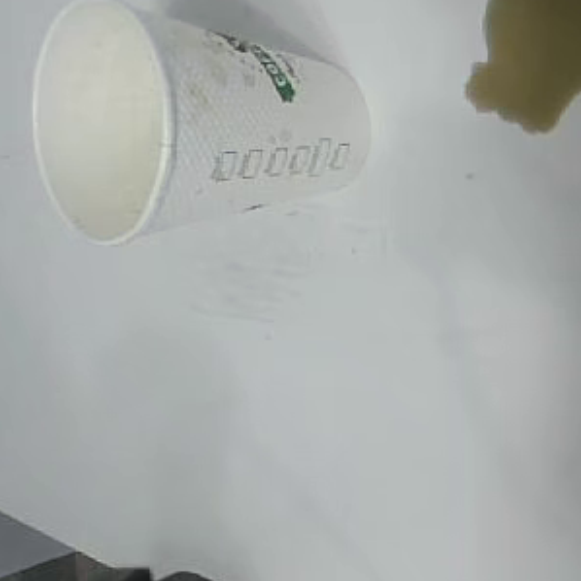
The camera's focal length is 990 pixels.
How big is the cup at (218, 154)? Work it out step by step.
Real span ~ 12.1 cm
Edges: (34, 100), (332, 188)
Span in pixels = sqrt((332 - 34)**2 + (188 - 100)**2) = 311 px
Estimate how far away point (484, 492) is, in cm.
42.4
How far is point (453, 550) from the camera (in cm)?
44.1
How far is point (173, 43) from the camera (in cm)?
33.8
